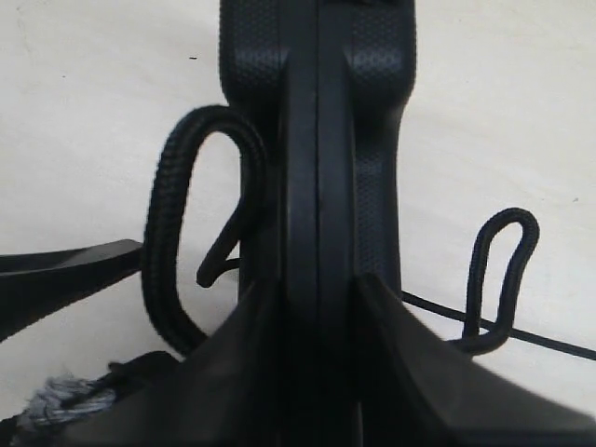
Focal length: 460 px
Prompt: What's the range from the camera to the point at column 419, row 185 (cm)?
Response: ~33.2 cm.

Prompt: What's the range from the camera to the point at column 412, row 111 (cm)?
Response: ~33.9 cm.

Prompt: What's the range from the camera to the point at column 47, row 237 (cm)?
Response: ~32.0 cm.

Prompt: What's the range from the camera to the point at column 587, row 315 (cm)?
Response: ~32.7 cm.

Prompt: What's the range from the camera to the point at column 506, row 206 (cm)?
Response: ~33.4 cm.

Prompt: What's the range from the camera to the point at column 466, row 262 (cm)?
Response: ~32.7 cm.

